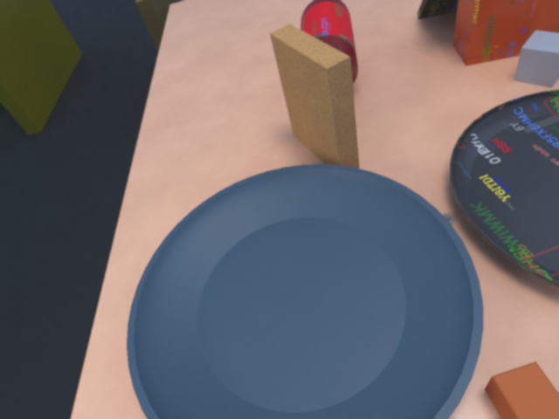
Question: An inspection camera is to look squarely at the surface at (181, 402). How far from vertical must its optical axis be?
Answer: 28°

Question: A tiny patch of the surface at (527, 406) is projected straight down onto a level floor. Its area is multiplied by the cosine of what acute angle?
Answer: 0°

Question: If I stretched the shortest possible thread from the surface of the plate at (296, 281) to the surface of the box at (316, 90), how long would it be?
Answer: 0.007 m

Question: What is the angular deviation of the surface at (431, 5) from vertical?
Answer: 42°

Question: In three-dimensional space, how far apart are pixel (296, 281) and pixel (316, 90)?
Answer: 0.137 m

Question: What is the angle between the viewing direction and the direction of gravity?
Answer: 43°

